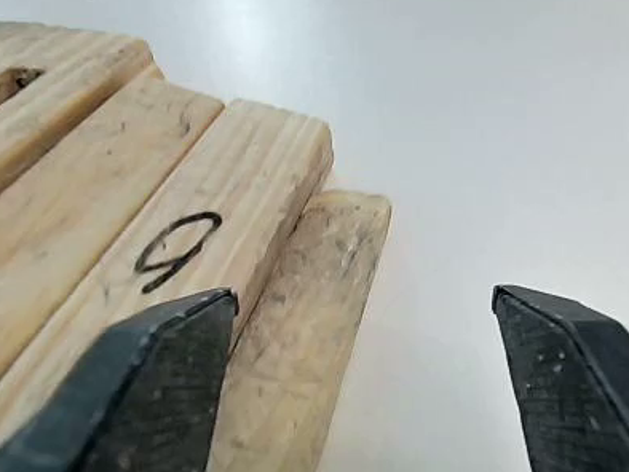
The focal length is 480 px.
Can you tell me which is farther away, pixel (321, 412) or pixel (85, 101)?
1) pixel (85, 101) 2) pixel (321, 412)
1
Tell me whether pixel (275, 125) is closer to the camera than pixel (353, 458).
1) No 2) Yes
1
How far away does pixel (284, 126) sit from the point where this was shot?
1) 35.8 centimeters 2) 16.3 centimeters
2
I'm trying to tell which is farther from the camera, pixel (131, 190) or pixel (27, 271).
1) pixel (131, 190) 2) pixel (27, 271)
1
